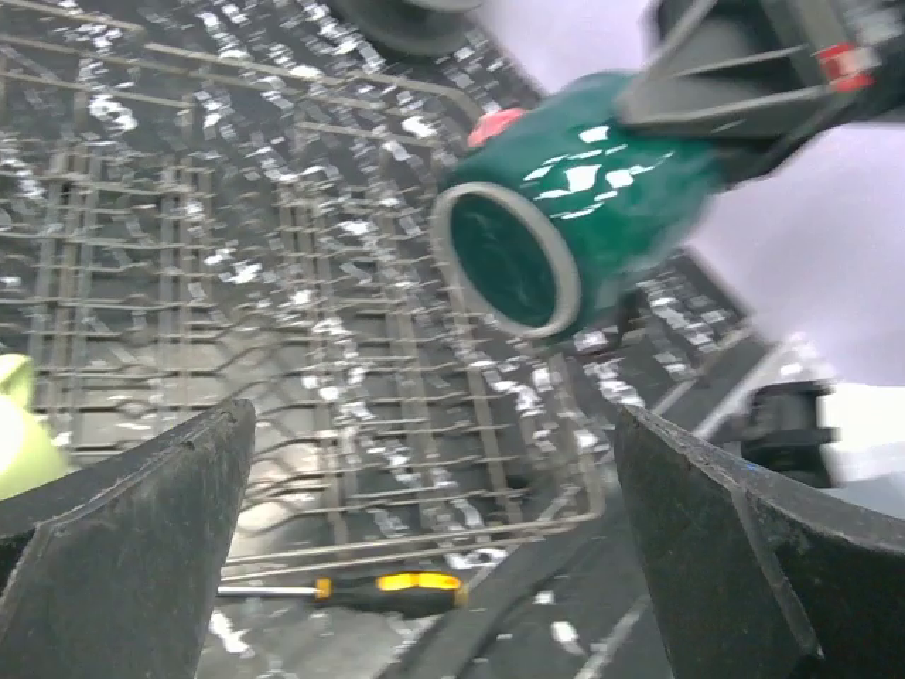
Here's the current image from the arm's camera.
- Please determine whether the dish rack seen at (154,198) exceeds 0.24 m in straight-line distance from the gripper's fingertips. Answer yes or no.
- yes
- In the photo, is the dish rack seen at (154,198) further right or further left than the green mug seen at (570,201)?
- left
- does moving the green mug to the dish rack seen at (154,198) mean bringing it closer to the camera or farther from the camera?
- farther
